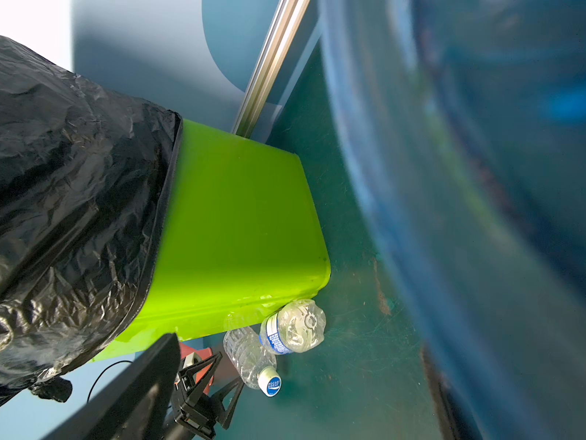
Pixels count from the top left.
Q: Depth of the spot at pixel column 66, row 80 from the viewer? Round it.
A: 24 centimeters
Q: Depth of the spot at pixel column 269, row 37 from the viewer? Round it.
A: 35 centimeters
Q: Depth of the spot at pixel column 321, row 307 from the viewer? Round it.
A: 35 centimeters
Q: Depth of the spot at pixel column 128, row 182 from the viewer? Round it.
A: 22 centimeters
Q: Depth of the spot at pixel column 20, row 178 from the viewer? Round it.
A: 18 centimeters
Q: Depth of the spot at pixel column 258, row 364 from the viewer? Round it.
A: 43 centimeters
